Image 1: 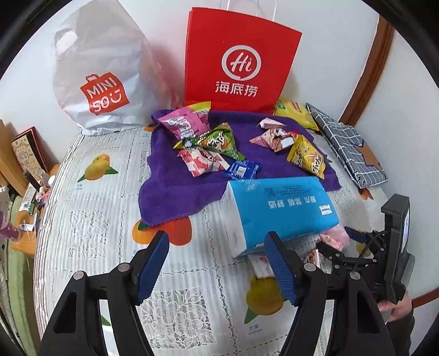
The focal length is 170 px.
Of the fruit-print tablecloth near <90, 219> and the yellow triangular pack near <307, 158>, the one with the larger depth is the yellow triangular pack.
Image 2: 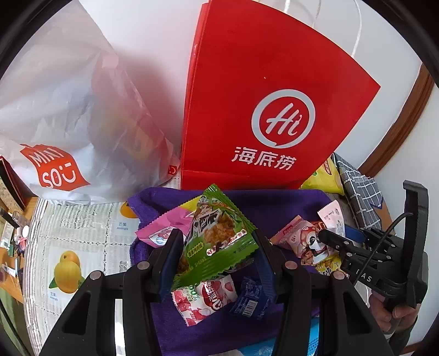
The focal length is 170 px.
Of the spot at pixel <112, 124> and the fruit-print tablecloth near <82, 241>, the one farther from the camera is the fruit-print tablecloth near <82, 241>.
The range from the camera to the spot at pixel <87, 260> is 16.7 centimetres.
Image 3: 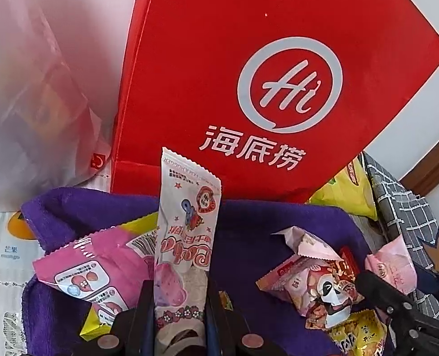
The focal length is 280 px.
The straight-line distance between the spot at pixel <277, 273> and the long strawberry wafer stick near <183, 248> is 18.3 centimetres.
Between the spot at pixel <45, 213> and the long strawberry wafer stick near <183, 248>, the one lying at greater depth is the spot at pixel <45, 213>.
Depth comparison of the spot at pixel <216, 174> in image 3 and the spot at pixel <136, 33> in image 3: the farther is the spot at pixel <216, 174> in image 3.
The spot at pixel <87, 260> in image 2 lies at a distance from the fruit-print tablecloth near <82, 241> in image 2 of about 3.1 centimetres.
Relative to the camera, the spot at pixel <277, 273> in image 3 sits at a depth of 25.8 centimetres.
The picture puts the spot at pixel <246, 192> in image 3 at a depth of 27.5 centimetres.
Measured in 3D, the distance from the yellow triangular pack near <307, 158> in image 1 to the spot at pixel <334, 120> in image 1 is 43.9 centimetres.
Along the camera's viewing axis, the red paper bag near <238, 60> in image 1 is 26.7 centimetres out.
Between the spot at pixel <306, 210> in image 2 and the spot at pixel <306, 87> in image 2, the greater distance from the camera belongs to the spot at pixel <306, 210> in image 2.
